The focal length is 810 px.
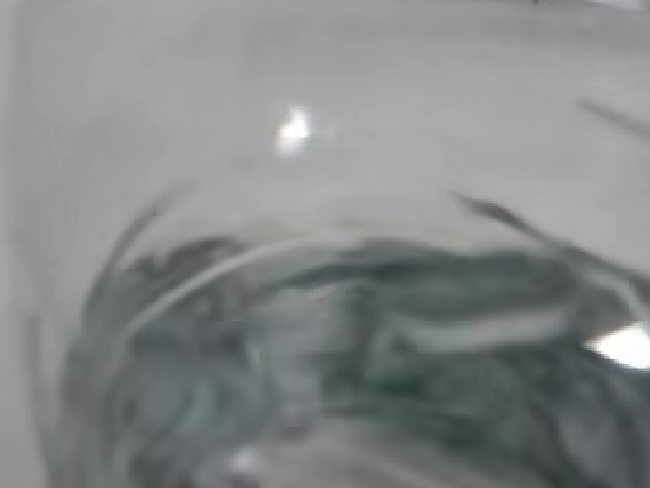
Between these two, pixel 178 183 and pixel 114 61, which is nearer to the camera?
pixel 178 183

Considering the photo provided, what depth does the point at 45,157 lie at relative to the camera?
15.06 inches

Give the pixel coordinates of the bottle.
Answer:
(414, 396)

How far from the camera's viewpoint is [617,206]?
0.34m

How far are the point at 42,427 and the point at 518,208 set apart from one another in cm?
20.3

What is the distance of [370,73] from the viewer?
0.48 metres

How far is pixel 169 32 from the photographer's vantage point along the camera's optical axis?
0.55 m

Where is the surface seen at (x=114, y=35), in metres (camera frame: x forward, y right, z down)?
(0.541, -0.136, -0.135)

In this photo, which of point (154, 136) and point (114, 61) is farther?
point (114, 61)

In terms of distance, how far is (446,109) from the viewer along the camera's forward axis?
43.2 centimetres

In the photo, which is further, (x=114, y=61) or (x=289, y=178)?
(x=114, y=61)

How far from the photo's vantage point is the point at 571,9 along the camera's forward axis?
629mm

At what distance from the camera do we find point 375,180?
1.165 feet

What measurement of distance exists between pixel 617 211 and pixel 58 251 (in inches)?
8.82

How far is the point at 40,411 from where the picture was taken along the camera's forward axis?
238 millimetres

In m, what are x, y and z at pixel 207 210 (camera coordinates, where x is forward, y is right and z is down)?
(0.331, -0.048, -0.014)

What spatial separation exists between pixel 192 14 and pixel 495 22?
21.9 cm

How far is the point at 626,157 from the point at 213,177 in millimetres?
193
